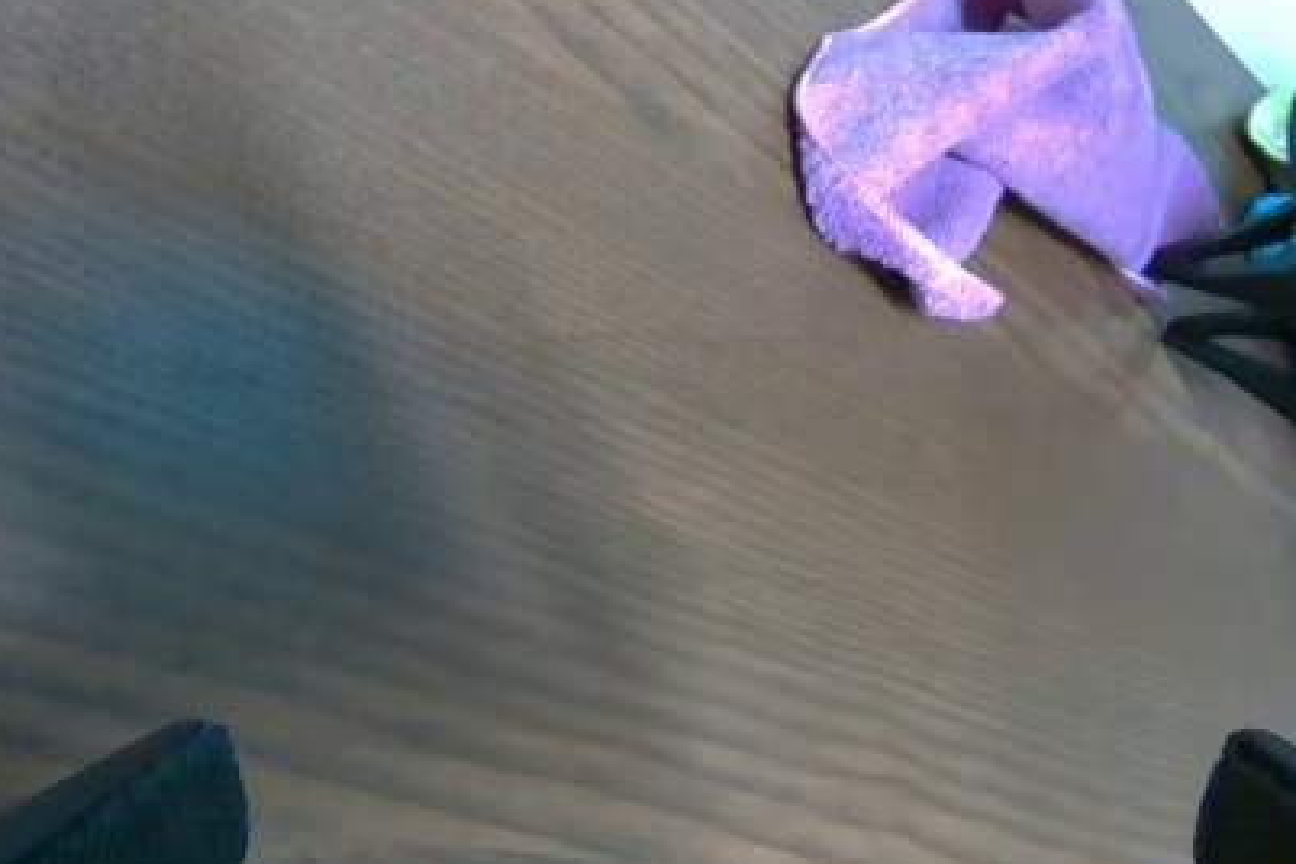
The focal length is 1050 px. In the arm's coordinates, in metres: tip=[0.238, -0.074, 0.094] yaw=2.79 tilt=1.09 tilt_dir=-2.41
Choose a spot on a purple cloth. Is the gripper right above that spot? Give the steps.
Purple cloth: pixel (978, 98)
Where the gripper would land: (265, 827)
Gap right in the image ≈ 0.166 m
Gap up in the image ≈ 0.219 m
Image right, in the arm's axes = (cos(yaw), sin(yaw)) = (cos(2.79), sin(2.79)) = (-0.939, 0.344)
Image up, in the arm's axes = (-sin(yaw), cos(yaw)) = (-0.344, -0.939)
Move = gap right * image right + gap up * image up = 0.166 * (-0.939, 0.344) + 0.219 * (-0.344, -0.939) = (-0.231, -0.149) m
Goal = tip + move = (0.238, -0.074) + (-0.231, -0.149) = (0.007, -0.223) m
Length of the move = sqrt((-0.231)^2 + (-0.149)^2) = 0.275 m
Lined up (within 0.02 m)? 0.275 >= 0.02, so no
